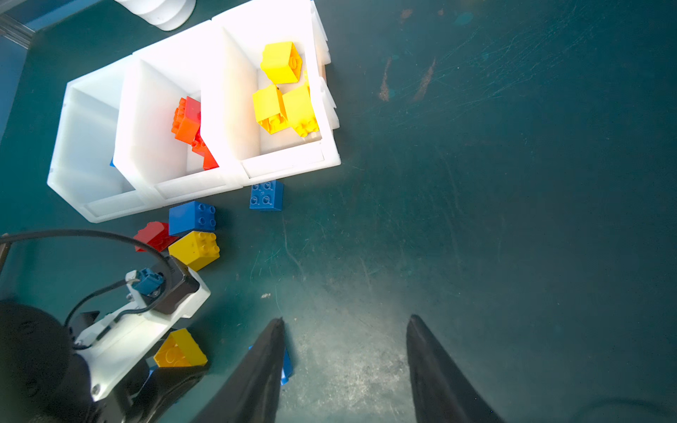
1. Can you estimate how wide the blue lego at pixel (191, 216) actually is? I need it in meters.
~0.033 metres
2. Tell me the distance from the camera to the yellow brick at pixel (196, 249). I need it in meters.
~0.274 metres
